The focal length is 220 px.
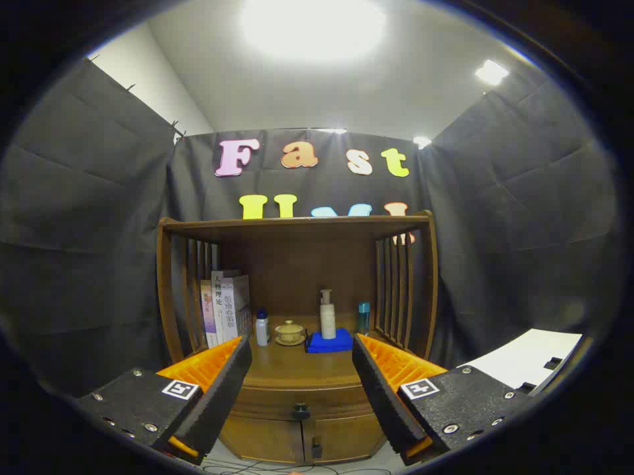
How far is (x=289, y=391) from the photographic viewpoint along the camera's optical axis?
32.1 cm

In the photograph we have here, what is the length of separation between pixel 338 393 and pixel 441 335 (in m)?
1.10

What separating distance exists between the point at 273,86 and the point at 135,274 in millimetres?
2366

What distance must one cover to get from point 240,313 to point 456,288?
1.13 metres

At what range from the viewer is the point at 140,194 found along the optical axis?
2.676ft

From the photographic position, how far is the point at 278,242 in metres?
0.71

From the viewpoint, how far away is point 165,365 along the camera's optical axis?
2.227 ft

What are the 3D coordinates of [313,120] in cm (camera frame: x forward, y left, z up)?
(227.6, 1.9, 164.0)

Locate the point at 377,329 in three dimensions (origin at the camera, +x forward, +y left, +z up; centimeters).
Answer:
(65.4, -21.0, -35.2)

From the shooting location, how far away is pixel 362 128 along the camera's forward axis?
230.1 cm

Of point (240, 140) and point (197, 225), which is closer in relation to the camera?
point (197, 225)

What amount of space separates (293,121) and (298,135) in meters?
1.30

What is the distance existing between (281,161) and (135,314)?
4.127ft

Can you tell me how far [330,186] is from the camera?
1.26m

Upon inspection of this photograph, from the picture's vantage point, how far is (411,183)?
137.0 cm

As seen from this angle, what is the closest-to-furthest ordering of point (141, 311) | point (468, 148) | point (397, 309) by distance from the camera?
point (397, 309) < point (141, 311) < point (468, 148)

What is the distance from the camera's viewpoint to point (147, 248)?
0.81 m

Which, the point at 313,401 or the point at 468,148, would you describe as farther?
the point at 468,148

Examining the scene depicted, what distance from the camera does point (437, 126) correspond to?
6.540ft

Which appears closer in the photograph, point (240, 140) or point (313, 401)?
point (313, 401)

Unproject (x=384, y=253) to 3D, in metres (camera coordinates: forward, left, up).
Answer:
(0.629, -0.204, -0.054)

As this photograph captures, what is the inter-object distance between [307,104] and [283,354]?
259.8 cm

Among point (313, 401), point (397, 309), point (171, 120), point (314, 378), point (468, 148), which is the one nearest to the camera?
point (313, 401)
